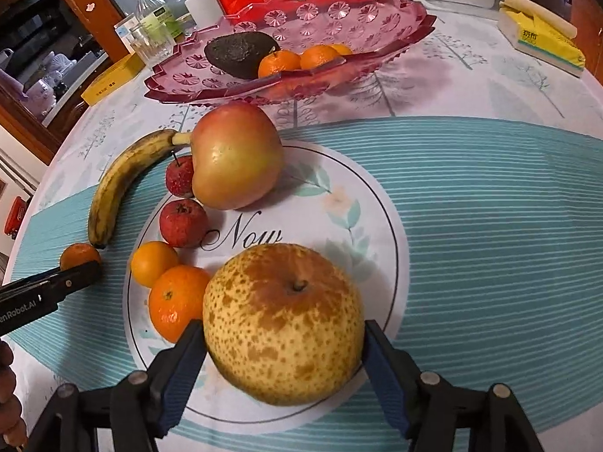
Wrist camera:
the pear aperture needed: 61 mm.
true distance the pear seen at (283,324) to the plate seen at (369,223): 94 mm.
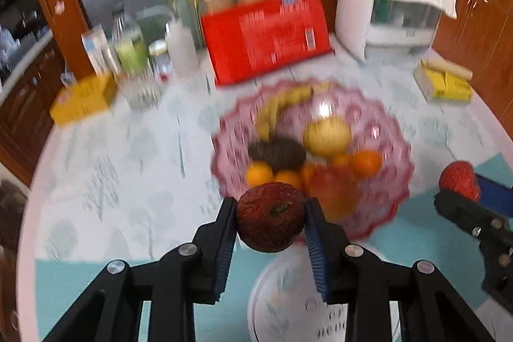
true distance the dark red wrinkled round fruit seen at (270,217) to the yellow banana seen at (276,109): 254 mm.
